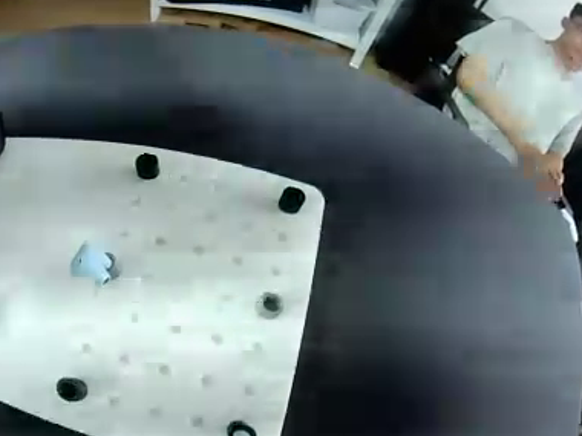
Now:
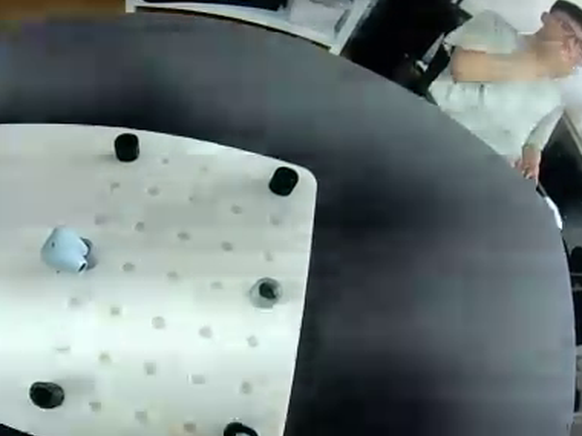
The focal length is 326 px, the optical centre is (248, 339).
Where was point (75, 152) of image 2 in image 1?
[100, 168]
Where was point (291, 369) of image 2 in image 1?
[291, 374]
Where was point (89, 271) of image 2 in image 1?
[112, 282]
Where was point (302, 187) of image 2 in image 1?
[309, 205]
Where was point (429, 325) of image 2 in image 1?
[430, 336]
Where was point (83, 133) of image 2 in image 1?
[107, 150]
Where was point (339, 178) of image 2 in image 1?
[347, 194]
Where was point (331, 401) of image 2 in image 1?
[329, 405]
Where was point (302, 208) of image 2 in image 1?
[308, 226]
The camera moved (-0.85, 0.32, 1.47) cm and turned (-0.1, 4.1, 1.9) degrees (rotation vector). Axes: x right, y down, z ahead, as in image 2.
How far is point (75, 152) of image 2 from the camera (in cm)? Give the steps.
Same point in image 1: (100, 168)
Lens distortion: too large to triangulate
Depth ≈ 13.1 cm
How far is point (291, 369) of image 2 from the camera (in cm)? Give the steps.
Same point in image 1: (291, 374)
Lens distortion: small
Without the rotation = (291, 374) rotated by (0.1, -4.1, -1.9) degrees = (269, 372)
Shift in x = 269 - 291 = -22 px
Pixels from centre = 269 - 248 = 21 px
Depth = (focal length × move right - pixels from centre × move ahead) / shift = (326 × (-0.85) - 21 × 1.47) / (-22) = (-277.1 - 30.87) / (-22) = -307.97 / (-22) = 14.0 cm
